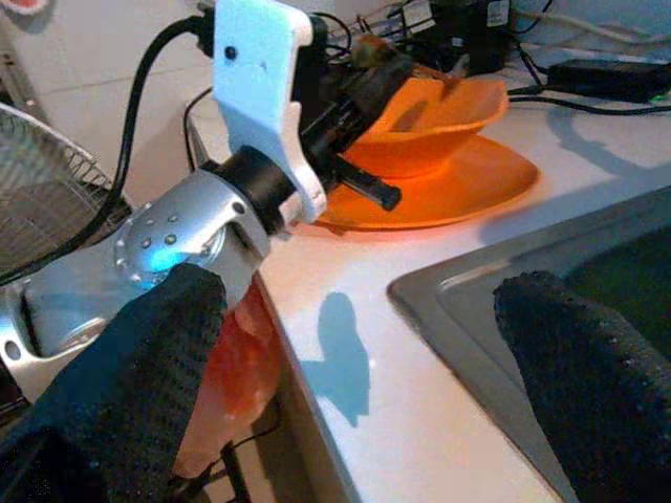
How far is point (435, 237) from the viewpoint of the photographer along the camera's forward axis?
11.88 inches

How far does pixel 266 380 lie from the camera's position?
1.647 feet

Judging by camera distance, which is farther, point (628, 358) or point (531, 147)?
point (531, 147)

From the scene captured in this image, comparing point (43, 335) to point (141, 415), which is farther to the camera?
point (43, 335)

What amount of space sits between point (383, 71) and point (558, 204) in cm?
17.9

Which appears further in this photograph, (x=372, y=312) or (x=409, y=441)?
(x=372, y=312)

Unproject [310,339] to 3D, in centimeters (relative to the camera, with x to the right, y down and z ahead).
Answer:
(-0.9, 5.1, 23.7)

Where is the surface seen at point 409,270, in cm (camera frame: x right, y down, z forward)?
(5.3, 1.4, 27.4)

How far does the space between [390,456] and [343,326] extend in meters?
0.080

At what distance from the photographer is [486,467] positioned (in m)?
0.163

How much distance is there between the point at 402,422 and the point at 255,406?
35.0 cm

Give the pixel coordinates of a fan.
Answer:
(52, 178)

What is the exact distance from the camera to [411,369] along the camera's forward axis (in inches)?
8.21

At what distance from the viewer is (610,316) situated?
0.236ft

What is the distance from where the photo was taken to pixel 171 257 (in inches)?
7.32

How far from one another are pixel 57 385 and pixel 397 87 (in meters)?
0.230

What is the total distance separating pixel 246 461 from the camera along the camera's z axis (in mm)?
898

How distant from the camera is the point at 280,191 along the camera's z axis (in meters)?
0.213
